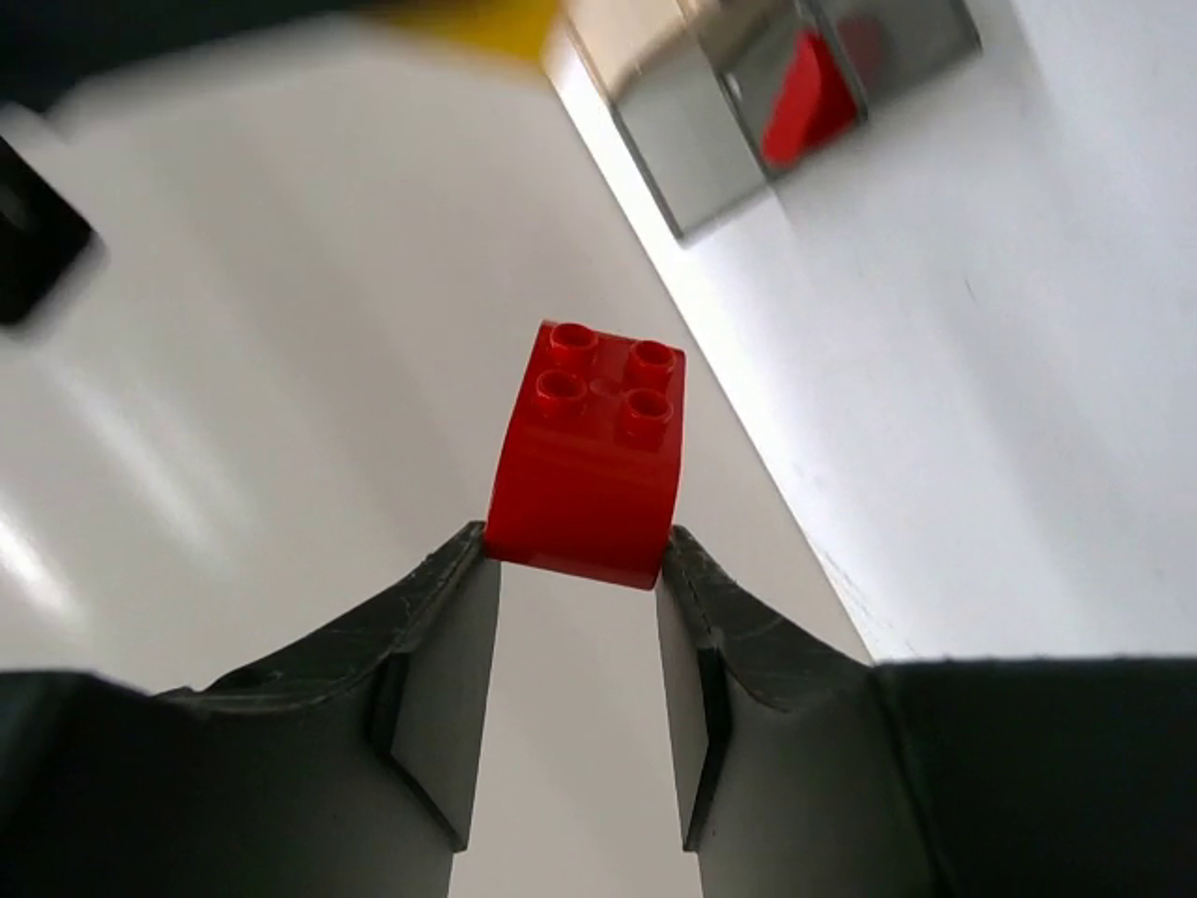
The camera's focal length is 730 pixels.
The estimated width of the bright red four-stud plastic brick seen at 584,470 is 3.1 cm.
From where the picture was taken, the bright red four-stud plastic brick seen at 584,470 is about 12.6 cm away.
